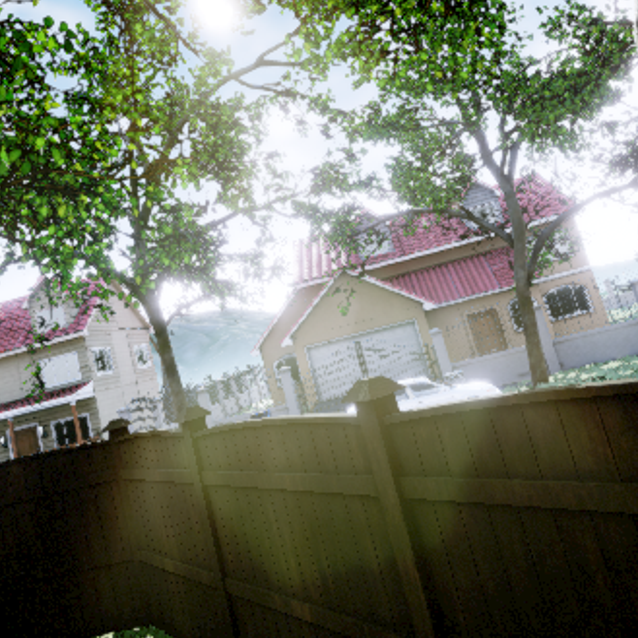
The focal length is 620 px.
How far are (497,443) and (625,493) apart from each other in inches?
26.7

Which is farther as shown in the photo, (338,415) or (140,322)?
(140,322)

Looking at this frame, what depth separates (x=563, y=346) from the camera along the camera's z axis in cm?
2321

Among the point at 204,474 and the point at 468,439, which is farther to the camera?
the point at 204,474

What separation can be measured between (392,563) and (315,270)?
101 ft

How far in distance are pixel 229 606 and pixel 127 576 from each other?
106 inches

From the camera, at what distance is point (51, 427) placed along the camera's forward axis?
30.1 meters

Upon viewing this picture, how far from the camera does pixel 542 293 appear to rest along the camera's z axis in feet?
109

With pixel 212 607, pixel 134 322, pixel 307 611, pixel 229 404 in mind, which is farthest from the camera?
pixel 229 404

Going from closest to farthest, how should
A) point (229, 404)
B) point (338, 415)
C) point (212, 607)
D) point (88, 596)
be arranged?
point (338, 415) < point (212, 607) < point (88, 596) < point (229, 404)

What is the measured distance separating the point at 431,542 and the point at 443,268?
1192 inches

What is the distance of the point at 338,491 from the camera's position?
4.60 meters

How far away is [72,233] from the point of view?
9.10 metres

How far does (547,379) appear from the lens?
20.8 m

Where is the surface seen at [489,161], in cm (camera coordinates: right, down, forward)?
(595, -560, 2162)

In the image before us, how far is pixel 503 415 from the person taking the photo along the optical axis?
3.40 m

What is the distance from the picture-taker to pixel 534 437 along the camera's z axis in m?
3.27

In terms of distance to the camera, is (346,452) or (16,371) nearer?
(346,452)

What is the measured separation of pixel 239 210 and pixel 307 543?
1813 cm

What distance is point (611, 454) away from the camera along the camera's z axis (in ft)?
9.76

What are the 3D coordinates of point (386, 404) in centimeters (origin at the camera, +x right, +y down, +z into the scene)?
(43, 53, 413)

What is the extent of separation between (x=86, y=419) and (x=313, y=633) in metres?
27.2

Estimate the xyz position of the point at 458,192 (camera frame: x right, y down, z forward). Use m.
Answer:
(5.58, -5.18, 24.88)
